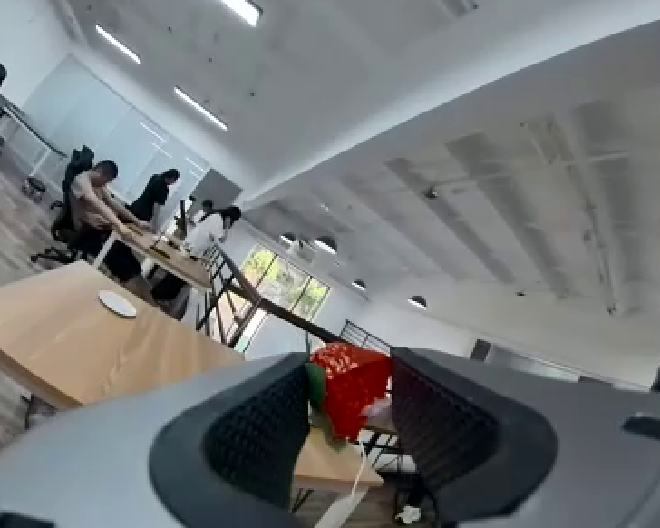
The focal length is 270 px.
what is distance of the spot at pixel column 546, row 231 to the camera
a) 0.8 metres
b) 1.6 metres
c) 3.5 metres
c
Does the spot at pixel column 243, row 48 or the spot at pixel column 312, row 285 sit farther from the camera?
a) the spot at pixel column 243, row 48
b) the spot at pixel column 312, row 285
b
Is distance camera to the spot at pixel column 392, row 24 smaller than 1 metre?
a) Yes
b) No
b
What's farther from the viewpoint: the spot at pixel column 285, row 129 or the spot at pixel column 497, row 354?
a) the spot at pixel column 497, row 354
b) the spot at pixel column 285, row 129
a
